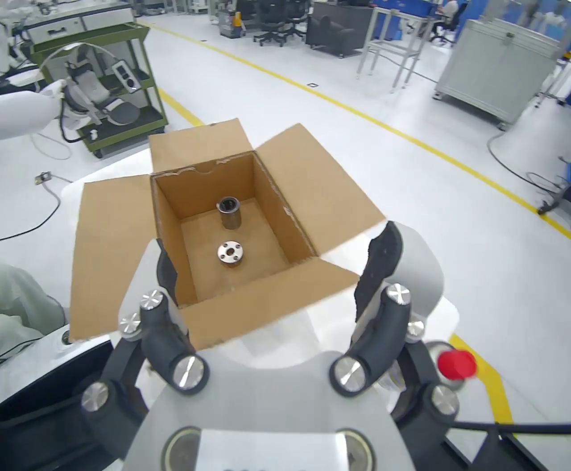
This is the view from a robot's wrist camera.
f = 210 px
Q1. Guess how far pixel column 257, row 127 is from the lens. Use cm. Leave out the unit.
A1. 206.3

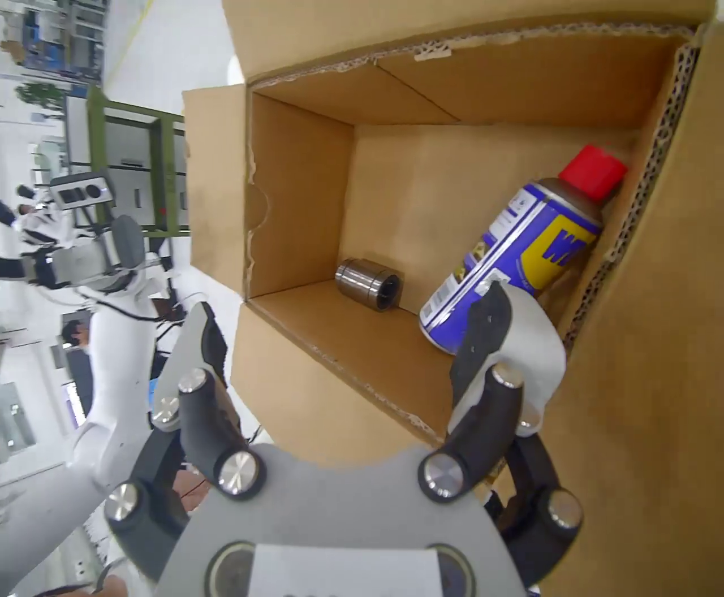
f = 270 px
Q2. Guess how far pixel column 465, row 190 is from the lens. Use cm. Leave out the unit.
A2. 27.6

